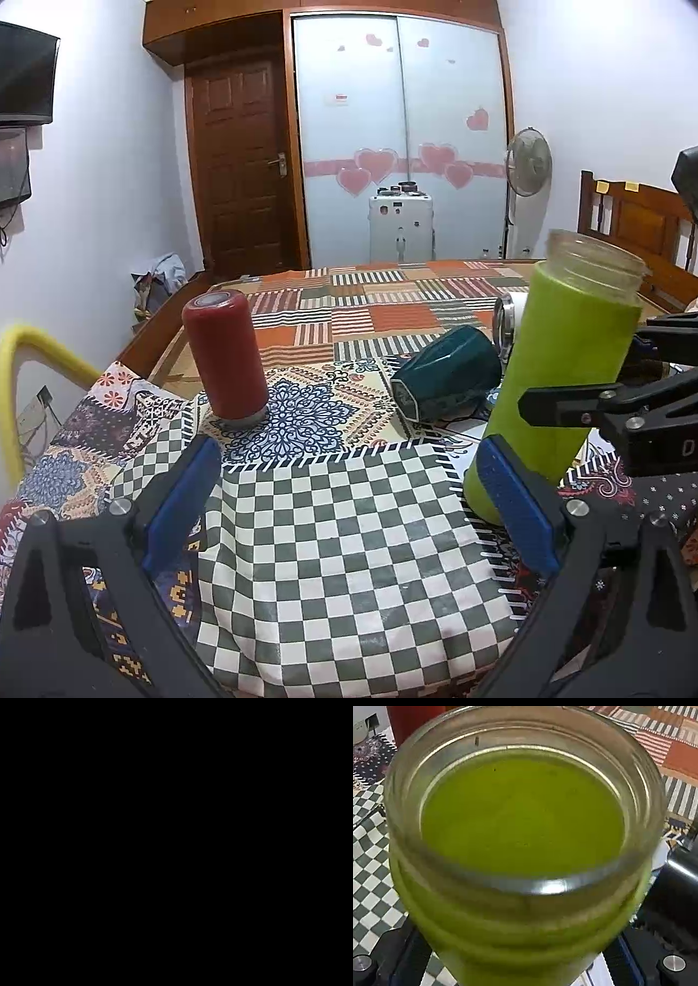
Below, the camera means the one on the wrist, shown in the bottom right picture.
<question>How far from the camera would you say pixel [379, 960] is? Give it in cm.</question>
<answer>It's about 7.6 centimetres away.</answer>
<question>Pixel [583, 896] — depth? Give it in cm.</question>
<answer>It's 5.8 centimetres away.</answer>
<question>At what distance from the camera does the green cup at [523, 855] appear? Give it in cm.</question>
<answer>Roughly 11.7 centimetres from the viewpoint.</answer>
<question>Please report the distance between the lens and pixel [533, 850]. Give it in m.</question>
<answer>Approximately 0.115 metres.</answer>
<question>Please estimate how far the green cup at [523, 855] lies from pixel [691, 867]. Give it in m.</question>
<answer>It's about 0.129 metres.</answer>
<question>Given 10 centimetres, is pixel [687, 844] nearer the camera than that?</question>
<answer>nope</answer>
